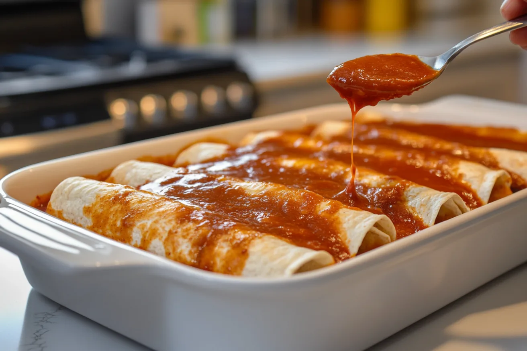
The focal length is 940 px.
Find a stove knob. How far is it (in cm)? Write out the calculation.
Location: (123, 113)
Opposite edges: (116, 99), (133, 128)
Size in pixels = sqrt((133 - 116)^2 + (128 - 99)^2) = 34 px
Physical size ≈ 4.5 cm
Depth = focal length * physical size / size in pixels = 940 * 4.5 / 34 = 124.4 cm
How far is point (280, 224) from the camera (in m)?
0.707
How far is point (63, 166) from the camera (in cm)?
83.6
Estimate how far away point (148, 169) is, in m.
0.840
